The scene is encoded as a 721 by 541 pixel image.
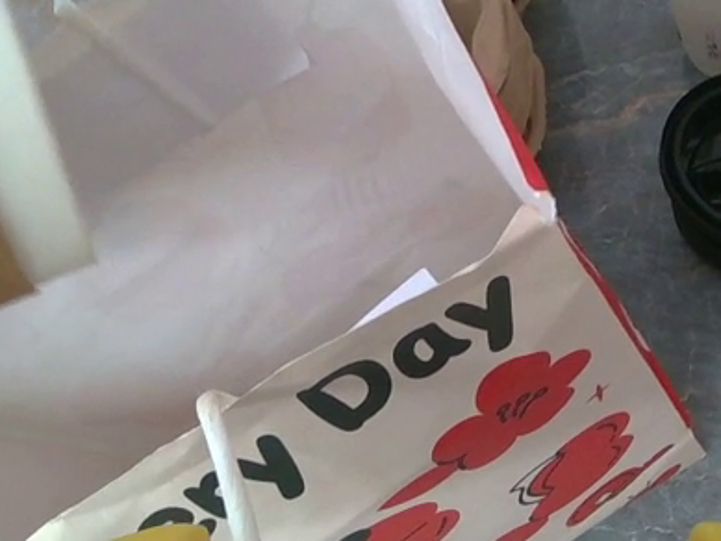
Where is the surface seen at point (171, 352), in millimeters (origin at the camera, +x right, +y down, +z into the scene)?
(-67, 29, 266)

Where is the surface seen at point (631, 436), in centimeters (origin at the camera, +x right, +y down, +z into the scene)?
(8.7, 5.4, 22.4)

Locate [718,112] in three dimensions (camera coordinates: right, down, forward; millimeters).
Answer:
(161, -72, 310)

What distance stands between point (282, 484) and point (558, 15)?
39.3 centimetres

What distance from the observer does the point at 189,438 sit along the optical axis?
0.403 ft

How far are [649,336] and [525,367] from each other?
0.744 ft

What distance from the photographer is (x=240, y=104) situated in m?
0.211

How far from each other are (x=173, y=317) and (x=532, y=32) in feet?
1.015

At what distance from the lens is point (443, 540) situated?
0.204 metres

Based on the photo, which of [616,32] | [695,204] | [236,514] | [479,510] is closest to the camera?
[236,514]

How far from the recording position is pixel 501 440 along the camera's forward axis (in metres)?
0.169

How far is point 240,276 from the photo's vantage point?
0.259 metres

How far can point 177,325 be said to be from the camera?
26.0 centimetres

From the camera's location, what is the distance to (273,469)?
13.6 centimetres

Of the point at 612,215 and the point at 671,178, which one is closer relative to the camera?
the point at 671,178

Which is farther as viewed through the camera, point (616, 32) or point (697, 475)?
point (616, 32)

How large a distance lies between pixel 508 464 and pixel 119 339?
14.2 cm

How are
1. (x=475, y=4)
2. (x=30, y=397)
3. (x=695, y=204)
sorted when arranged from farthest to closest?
1. (x=475, y=4)
2. (x=695, y=204)
3. (x=30, y=397)

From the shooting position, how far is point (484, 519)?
20.8cm

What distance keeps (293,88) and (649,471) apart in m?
0.200

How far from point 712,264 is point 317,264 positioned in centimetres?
20.0

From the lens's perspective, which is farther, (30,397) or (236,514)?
(30,397)

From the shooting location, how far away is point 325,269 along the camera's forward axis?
268 millimetres
